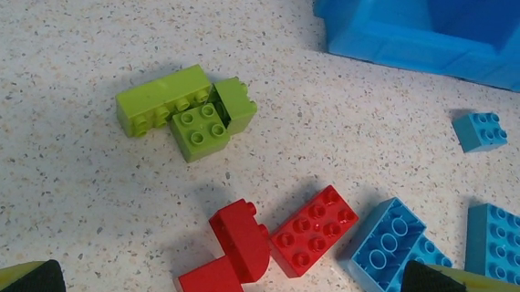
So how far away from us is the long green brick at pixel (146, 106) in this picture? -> Looks like 23.2 centimetres.
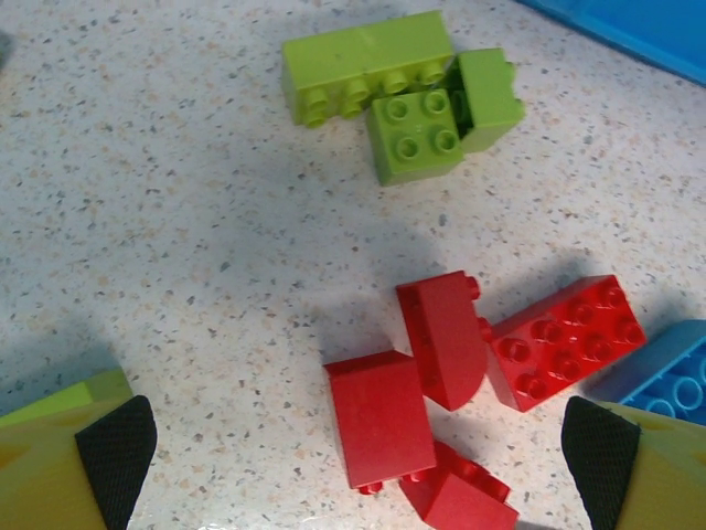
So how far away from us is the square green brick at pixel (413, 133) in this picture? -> Looks like 17.1 centimetres.
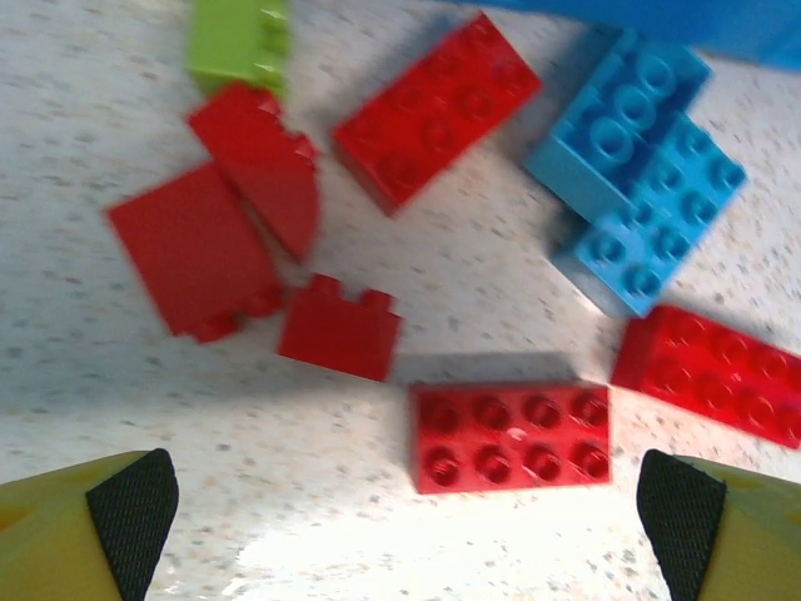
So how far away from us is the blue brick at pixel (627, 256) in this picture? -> Looks like 15.5 centimetres.
